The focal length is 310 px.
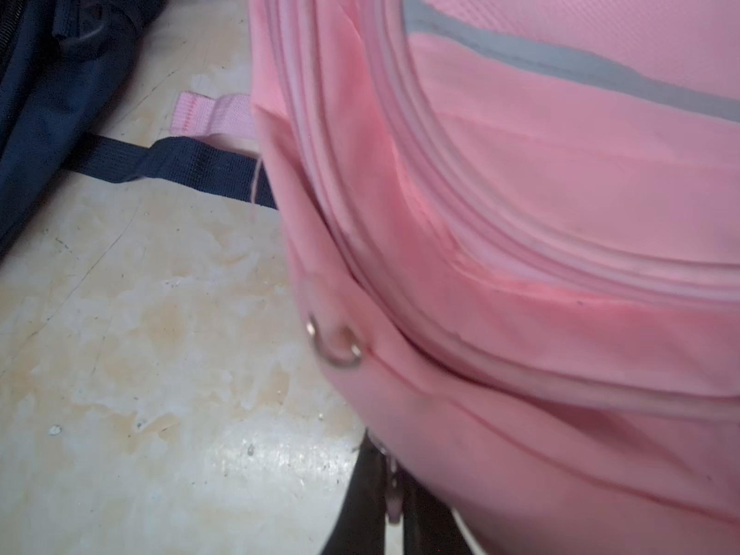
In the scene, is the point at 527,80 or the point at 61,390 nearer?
the point at 527,80

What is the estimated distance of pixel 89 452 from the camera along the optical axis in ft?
0.590

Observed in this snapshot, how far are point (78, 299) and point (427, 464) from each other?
220 millimetres

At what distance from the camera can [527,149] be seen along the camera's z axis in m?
0.095

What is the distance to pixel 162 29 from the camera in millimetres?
213

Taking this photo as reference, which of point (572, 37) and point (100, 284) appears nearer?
point (572, 37)

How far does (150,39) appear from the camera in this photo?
212mm

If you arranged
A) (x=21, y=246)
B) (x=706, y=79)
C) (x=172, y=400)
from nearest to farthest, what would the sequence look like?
(x=706, y=79) → (x=172, y=400) → (x=21, y=246)

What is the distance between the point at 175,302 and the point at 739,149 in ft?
0.821

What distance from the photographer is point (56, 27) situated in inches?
6.86

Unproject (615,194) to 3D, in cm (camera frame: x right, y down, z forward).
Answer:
(7.5, -2.4, 9.1)

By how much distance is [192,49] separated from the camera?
20.8 cm

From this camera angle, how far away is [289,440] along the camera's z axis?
6.61 inches

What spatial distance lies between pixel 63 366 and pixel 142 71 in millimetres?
175

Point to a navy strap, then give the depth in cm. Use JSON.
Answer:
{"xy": [175, 163], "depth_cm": 17.4}

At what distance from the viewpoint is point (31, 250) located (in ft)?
0.657

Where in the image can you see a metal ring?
[336, 343]

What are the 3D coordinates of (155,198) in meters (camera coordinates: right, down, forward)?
(-0.130, -0.045, 0.196)

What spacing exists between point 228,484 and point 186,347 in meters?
0.072
